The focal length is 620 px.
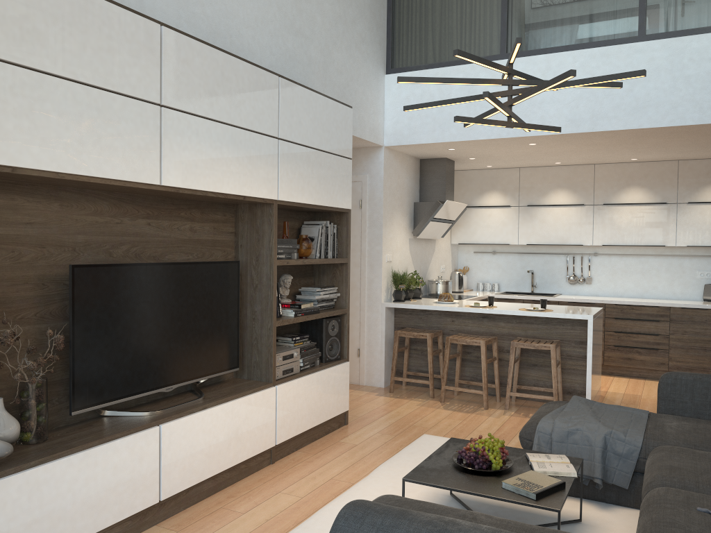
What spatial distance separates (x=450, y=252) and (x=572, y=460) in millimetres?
5016

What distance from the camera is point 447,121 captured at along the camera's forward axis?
577 centimetres

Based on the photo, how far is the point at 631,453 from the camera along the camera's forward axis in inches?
129

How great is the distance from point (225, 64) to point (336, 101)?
129 cm

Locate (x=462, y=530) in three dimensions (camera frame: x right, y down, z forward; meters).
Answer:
(0.24, 0.60, 1.41)

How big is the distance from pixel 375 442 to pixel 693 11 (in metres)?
4.17

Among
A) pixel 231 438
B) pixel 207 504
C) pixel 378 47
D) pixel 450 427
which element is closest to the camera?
pixel 207 504

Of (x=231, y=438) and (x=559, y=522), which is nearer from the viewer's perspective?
(x=559, y=522)

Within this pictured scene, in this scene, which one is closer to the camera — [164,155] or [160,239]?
[164,155]

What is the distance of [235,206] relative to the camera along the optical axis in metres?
4.04

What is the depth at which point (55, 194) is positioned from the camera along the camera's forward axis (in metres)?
2.87

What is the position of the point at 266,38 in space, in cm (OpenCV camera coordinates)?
(-62, -160, 433)

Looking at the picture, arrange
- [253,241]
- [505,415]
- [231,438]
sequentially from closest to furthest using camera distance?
1. [231,438]
2. [253,241]
3. [505,415]

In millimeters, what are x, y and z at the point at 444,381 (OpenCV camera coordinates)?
(807, 1039, 5570)

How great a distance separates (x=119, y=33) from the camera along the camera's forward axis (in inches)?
109

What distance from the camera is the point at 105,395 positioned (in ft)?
9.81

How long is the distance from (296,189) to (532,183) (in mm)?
4247

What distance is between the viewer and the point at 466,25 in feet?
18.8

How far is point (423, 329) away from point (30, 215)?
4.11 m

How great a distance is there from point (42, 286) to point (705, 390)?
371cm

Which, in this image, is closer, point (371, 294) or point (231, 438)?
point (231, 438)

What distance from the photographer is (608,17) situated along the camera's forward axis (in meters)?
5.15

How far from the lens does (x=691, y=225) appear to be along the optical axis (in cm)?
669
